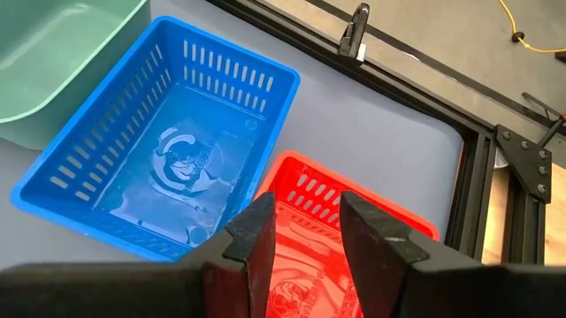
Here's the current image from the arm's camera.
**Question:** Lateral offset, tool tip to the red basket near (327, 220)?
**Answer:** 2.4 centimeters right

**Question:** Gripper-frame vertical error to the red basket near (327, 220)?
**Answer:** 6.5 centimeters down

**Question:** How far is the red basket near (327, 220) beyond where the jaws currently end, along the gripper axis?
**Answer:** Approx. 9.3 centimeters

